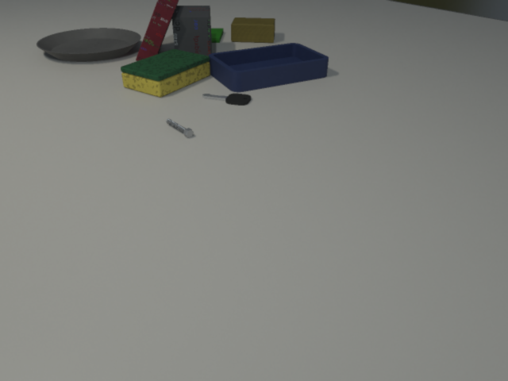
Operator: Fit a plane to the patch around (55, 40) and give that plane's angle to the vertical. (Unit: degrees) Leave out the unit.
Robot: 50
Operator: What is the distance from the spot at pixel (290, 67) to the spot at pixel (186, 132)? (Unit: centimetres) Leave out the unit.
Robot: 18.3
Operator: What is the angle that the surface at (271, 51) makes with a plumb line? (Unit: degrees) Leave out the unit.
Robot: 0
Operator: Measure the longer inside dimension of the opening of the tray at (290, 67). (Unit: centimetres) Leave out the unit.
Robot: 12.3
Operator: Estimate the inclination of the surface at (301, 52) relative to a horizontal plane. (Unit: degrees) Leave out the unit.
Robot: 90
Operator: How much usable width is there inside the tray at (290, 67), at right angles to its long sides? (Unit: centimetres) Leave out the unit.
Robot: 7.2
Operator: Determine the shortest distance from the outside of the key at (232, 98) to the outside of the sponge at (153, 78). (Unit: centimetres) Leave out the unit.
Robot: 3.5
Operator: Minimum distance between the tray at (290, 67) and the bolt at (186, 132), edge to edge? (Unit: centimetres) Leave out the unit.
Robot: 10.7
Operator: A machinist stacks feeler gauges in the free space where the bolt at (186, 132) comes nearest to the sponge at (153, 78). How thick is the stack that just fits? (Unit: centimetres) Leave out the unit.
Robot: 7.1
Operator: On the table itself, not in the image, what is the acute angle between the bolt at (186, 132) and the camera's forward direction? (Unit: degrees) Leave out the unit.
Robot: 42
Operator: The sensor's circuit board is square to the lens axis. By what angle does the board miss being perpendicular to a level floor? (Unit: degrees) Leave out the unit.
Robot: 34
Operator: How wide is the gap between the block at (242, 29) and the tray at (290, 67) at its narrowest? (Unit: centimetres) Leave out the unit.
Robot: 8.9
